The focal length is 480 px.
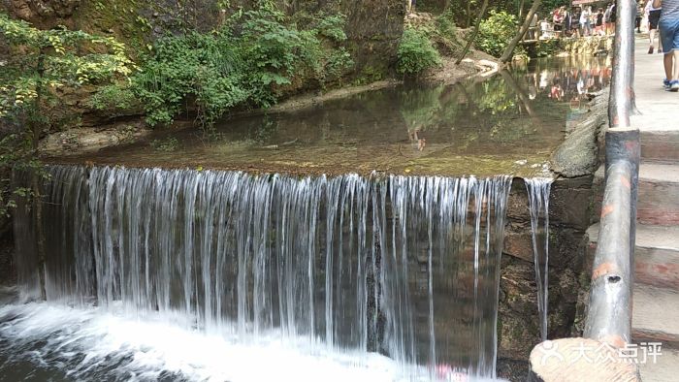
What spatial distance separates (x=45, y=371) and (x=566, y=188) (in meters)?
5.79

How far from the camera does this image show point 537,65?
76.0ft

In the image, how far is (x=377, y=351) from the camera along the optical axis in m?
5.23

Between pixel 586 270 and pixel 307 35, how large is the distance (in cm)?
1014

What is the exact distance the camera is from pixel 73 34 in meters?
5.39

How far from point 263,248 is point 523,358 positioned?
2.97 meters

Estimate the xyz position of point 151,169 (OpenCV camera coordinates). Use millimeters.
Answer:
(-2389, -278, 6137)

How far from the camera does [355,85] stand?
15.1 metres

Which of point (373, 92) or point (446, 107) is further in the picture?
point (373, 92)

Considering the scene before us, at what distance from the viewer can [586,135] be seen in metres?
4.87

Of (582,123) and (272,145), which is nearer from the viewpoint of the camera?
(582,123)

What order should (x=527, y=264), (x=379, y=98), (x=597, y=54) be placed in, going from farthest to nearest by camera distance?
(x=597, y=54) → (x=379, y=98) → (x=527, y=264)

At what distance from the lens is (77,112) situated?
813 centimetres

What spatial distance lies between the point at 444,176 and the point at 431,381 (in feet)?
6.84

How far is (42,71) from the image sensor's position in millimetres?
5656

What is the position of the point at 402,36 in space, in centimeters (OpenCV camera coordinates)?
(219, -541, 1686)

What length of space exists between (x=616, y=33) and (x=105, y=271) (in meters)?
6.53

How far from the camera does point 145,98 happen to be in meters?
8.84

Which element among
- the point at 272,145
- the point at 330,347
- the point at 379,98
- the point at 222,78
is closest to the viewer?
the point at 330,347

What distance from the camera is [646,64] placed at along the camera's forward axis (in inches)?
327

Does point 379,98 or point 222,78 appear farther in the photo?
point 379,98

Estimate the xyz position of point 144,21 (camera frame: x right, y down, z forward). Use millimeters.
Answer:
(-3851, -3335, 9500)

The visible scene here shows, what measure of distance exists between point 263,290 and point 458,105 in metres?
7.21
